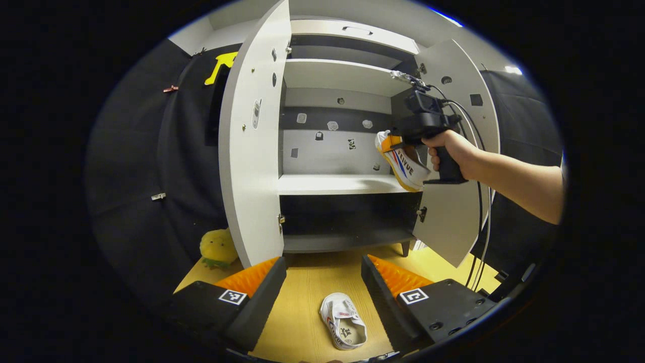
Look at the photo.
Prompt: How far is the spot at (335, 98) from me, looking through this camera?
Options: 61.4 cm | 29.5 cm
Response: 61.4 cm

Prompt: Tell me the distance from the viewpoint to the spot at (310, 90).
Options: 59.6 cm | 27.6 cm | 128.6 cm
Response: 59.6 cm

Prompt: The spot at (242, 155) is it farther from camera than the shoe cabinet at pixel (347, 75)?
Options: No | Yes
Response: No

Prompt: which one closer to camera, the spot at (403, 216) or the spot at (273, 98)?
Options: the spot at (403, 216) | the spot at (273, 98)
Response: the spot at (273, 98)

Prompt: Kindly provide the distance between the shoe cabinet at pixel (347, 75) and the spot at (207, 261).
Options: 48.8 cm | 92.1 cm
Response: 92.1 cm

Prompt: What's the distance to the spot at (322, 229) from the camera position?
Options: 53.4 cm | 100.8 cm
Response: 53.4 cm

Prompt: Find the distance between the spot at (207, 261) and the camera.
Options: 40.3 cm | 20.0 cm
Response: 40.3 cm

